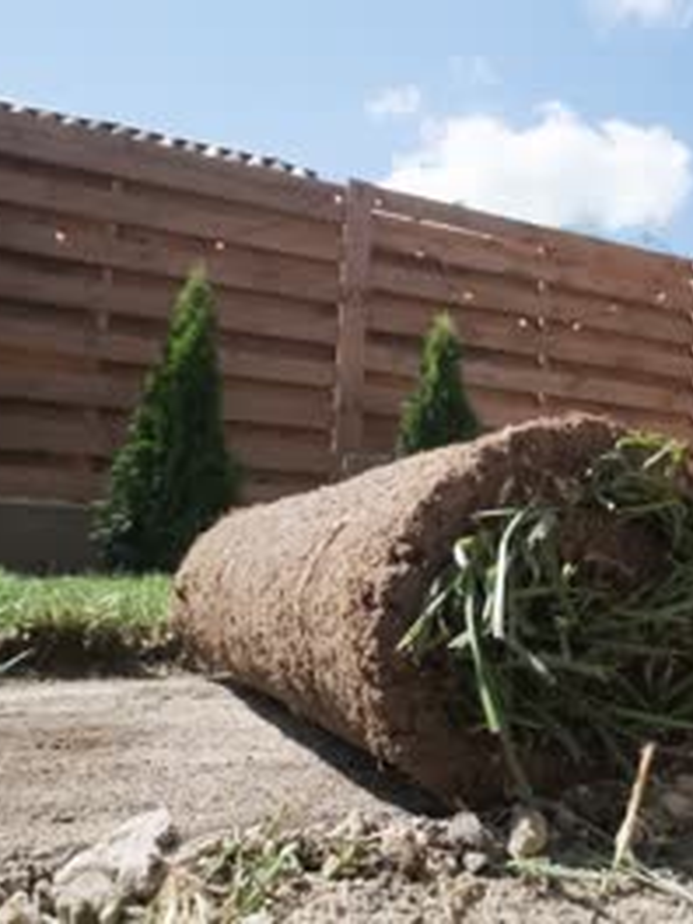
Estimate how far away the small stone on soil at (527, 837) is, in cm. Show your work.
Opposite edges: (527, 808), (527, 858)
Actual size ≈ 4.9 cm
Apparent size = 858 − 808 = 50 px
Focal length ≈ 930 px
Distance from the camera = focal length × actual size / apparent size = 930 × 4.9 / 50 = 91.1 cm
